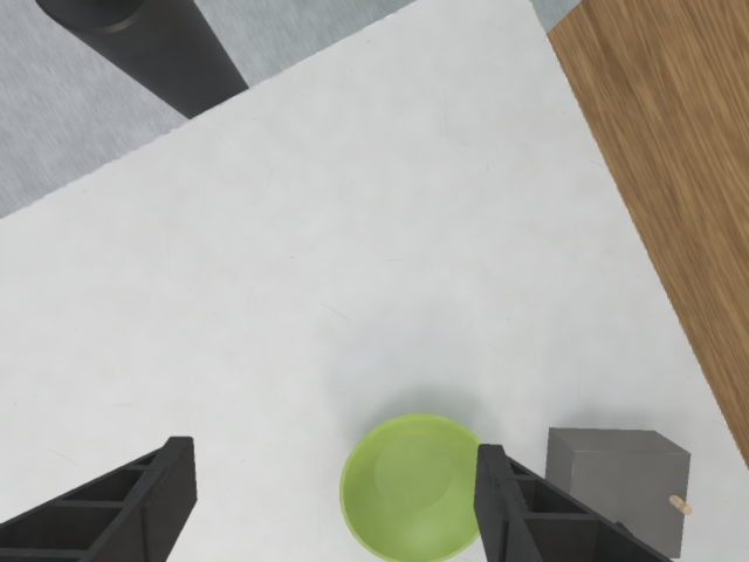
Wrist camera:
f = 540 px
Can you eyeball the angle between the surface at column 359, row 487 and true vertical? 43 deg.
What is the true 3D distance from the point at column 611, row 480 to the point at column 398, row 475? 6.1 inches.
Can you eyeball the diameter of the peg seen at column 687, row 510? 0.3 inches.
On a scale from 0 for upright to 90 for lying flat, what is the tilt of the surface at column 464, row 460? 47 deg.
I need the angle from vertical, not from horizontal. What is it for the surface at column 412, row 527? 47 deg.
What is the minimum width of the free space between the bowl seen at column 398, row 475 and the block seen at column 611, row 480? 1.9 inches.
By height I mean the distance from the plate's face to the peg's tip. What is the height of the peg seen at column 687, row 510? 0.6 inches.
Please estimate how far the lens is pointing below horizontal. 84 deg.
